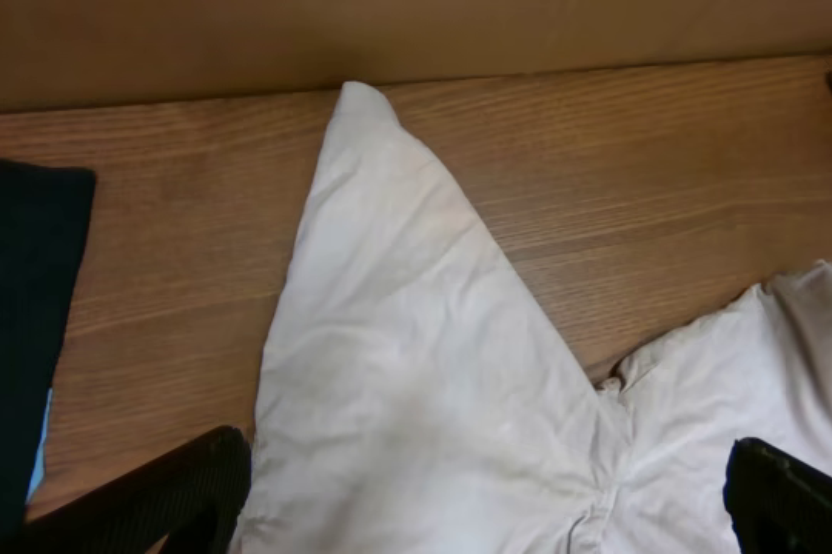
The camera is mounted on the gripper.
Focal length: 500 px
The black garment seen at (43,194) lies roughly 410 millimeters from the fingertips.
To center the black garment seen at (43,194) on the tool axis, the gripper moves 312 millimeters to the left and 28 millimeters down.
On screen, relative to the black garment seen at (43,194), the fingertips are lower.
